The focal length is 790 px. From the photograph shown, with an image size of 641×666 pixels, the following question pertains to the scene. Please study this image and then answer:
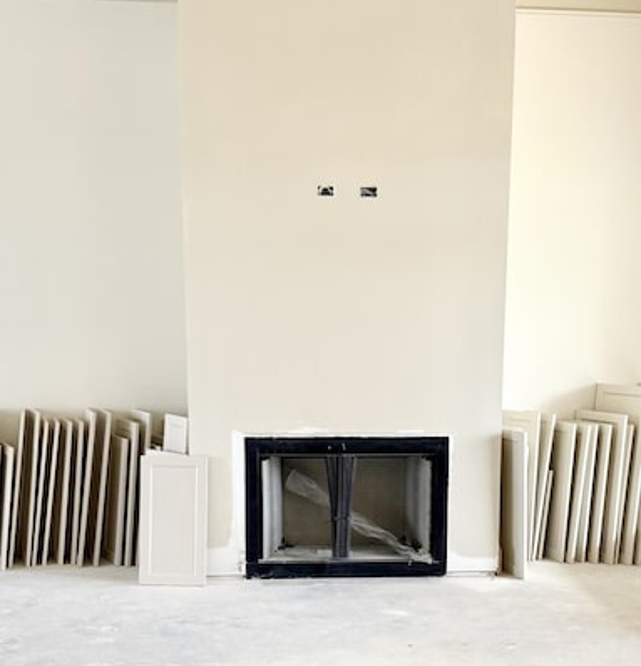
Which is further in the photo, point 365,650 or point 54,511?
point 54,511

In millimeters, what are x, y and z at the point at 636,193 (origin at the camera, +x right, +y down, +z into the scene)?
(1793, -792, 4310)

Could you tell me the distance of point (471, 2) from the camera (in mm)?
3687

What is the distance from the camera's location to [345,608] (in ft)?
11.4

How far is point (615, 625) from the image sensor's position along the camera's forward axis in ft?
10.7

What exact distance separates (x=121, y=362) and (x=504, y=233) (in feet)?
7.08

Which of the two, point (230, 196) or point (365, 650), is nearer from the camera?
point (365, 650)

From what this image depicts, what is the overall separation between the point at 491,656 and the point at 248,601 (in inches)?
44.6

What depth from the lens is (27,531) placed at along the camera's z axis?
13.8ft

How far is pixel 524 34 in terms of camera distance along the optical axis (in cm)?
428

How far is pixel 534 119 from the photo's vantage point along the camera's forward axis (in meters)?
4.31

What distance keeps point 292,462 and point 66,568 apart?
1249mm

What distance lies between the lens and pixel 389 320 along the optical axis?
3.82 metres

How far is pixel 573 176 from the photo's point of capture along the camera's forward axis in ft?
14.2

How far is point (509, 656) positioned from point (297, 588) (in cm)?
111

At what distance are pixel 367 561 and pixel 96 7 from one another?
10.4ft

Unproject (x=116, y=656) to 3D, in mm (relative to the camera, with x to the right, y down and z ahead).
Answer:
(-763, 1219, 3054)

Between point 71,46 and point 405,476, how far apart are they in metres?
2.88

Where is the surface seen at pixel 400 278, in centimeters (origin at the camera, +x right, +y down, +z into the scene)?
(39, -27, 381)

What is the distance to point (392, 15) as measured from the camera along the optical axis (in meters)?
3.70
